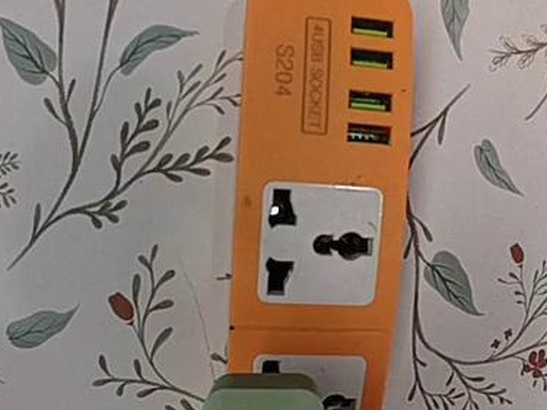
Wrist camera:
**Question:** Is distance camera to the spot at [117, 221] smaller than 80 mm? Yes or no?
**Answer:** no

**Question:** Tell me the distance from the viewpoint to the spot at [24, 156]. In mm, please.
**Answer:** 158 mm

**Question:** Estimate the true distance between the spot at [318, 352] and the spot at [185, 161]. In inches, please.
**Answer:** 2.9 in

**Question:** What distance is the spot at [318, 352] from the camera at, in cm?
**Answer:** 14.0 cm

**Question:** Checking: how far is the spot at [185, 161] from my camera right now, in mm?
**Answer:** 163 mm

